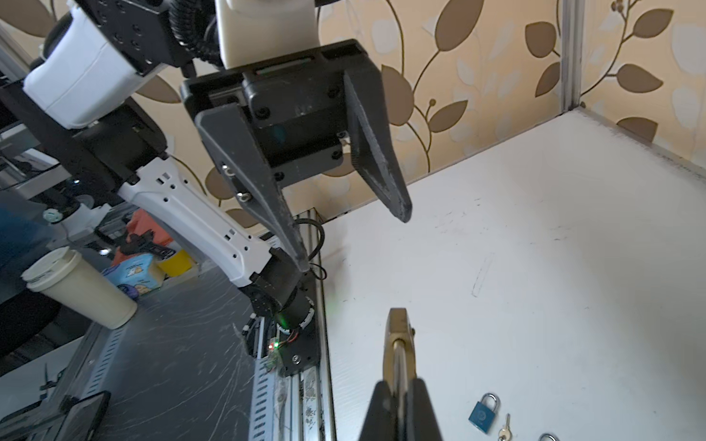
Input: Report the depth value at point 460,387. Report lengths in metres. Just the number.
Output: 0.424
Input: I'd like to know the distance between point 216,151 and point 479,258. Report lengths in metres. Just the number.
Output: 0.494
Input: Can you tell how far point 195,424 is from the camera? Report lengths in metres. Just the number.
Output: 0.567
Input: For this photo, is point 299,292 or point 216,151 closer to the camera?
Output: point 216,151
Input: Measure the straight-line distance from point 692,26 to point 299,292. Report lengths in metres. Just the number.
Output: 0.774
